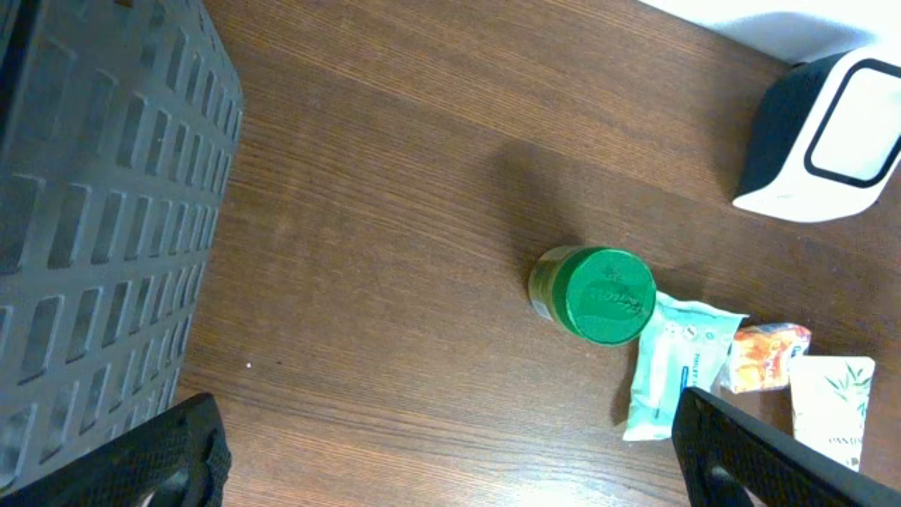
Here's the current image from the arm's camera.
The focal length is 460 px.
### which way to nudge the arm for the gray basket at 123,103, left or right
My answer: left.

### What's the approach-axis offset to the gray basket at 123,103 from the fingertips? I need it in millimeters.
Close to 97 millimeters.

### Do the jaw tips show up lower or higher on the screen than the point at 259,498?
The jaw tips are higher in the image.

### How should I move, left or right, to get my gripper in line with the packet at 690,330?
Right, judging by the image.

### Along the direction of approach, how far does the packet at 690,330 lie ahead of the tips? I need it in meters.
0.242 meters.

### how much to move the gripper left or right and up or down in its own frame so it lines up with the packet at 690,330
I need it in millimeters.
It's 199 millimeters right and 151 millimeters down.

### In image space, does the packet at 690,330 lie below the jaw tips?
No.

